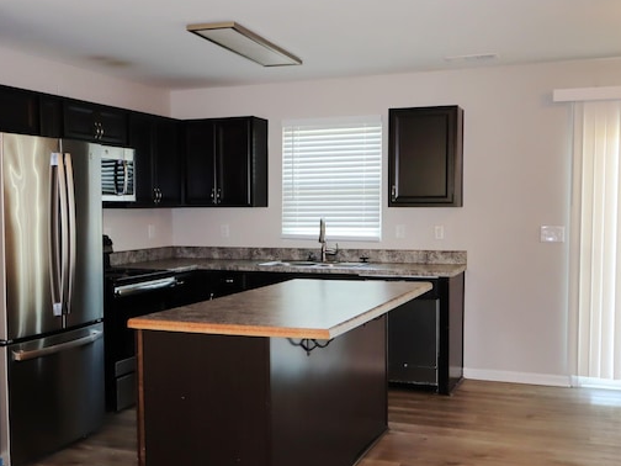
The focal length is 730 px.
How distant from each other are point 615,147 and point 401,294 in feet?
8.16

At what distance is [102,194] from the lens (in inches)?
198

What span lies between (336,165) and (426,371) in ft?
6.26

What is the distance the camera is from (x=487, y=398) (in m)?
5.23

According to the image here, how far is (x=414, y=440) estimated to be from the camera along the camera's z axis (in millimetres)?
4281

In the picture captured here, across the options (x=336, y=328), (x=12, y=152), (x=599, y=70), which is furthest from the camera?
(x=599, y=70)

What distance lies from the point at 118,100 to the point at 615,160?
3.84 meters

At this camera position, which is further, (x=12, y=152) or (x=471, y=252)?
(x=471, y=252)

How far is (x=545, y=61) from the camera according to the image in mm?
5474

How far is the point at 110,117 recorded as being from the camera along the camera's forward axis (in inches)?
210

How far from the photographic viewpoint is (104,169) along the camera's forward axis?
506 centimetres

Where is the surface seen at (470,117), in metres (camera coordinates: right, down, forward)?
(1.24, -0.90, 5.78)

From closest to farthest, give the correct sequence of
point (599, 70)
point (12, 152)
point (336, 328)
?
1. point (336, 328)
2. point (12, 152)
3. point (599, 70)

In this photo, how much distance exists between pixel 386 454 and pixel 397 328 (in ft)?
4.98

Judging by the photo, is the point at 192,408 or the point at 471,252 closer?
the point at 192,408

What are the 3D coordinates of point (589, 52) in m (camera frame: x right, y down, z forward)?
(1.94, -1.25, 5.19)

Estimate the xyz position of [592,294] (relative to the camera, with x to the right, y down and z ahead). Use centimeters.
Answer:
(208, 45, 546)

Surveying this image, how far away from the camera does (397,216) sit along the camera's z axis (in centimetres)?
602

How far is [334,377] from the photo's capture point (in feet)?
11.8

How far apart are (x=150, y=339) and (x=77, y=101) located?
2531 mm

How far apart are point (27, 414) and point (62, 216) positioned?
1080 millimetres

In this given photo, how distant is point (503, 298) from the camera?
5.75m

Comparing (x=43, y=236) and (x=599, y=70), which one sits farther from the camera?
(x=599, y=70)
